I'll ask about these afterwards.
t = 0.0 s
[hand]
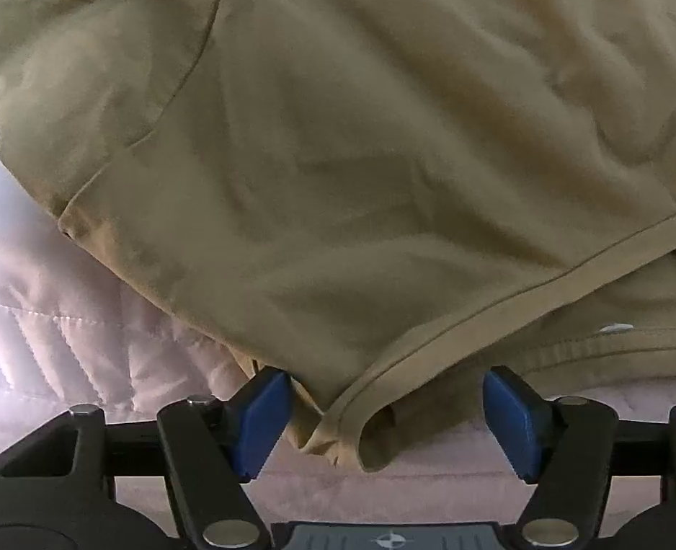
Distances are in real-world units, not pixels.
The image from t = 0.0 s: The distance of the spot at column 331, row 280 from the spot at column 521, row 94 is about 90 mm.
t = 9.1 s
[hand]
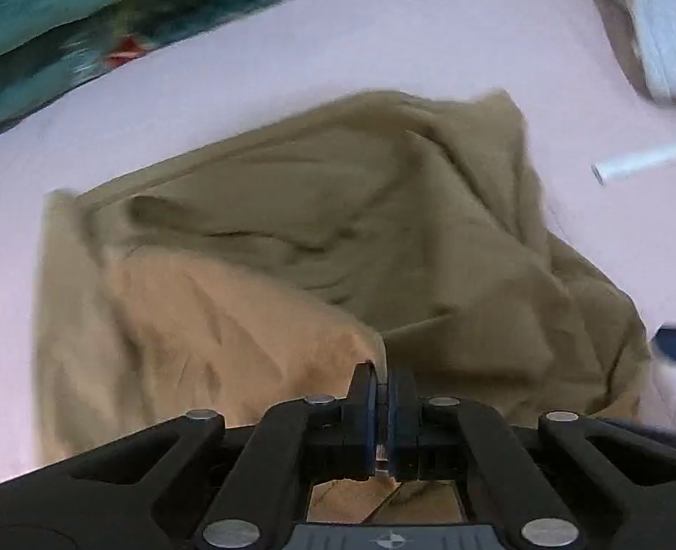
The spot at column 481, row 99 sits 400 mm from the camera.
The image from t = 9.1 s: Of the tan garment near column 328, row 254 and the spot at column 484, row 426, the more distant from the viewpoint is the tan garment near column 328, row 254.
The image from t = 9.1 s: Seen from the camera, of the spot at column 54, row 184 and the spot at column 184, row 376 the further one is the spot at column 54, row 184.
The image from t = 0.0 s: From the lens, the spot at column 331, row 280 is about 165 mm away.
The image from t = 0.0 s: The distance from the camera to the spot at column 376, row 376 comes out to 155 mm.
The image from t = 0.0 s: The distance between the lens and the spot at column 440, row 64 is 173 mm.
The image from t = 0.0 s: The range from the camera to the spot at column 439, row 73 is 173 mm.
